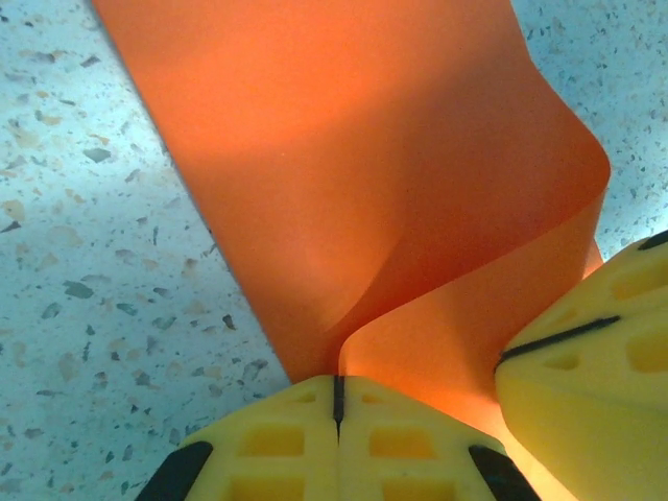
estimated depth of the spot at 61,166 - 0.076 m
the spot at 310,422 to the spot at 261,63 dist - 0.073 m
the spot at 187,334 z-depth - 0.085 m
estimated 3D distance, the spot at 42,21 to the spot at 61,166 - 0.027 m
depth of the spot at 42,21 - 0.075 m
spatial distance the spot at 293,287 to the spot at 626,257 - 0.068 m
